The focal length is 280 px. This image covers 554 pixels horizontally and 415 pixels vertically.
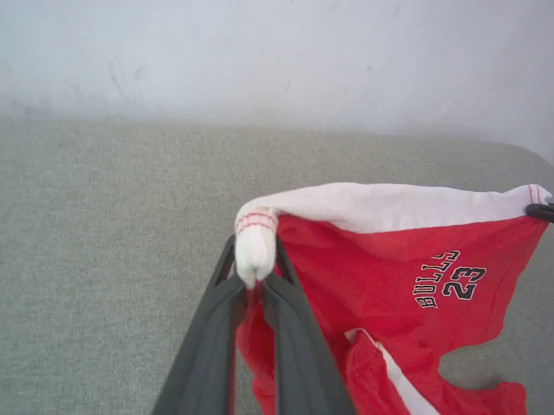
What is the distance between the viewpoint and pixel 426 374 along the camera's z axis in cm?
23.7

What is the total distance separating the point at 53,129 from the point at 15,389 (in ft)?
0.89

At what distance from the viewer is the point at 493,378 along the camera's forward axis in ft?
0.90

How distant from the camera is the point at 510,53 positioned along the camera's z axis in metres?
0.49

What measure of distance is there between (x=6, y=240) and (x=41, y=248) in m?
0.03

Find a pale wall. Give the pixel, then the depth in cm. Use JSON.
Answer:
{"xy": [266, 51], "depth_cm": 42.7}

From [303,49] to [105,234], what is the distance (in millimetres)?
374

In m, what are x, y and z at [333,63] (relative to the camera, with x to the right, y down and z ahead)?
(0.090, -0.229, 0.460)

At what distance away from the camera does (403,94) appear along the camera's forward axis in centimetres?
53.5

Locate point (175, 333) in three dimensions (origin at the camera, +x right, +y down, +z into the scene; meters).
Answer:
(-0.083, 0.103, 0.223)

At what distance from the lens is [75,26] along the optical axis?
1.159 feet

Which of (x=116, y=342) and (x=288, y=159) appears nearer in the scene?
(x=116, y=342)

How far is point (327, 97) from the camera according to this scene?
20.31 inches

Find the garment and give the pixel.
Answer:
(388,265)

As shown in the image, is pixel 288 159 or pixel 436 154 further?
pixel 436 154

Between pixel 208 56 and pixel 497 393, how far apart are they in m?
0.52

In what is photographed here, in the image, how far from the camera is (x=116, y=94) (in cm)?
44.6

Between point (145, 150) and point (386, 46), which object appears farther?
point (386, 46)

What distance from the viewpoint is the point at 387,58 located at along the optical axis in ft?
1.54
